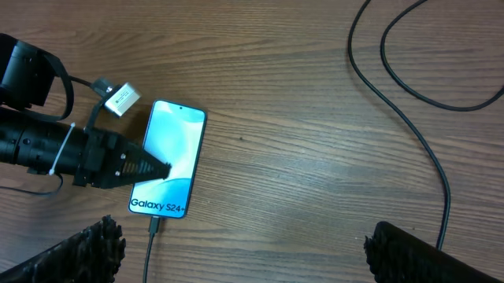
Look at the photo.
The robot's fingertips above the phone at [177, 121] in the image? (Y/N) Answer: N
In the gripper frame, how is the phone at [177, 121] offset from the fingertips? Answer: left by 4.2 in / down by 2.3 in / forward by 11.0 in
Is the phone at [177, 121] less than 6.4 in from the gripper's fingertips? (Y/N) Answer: N
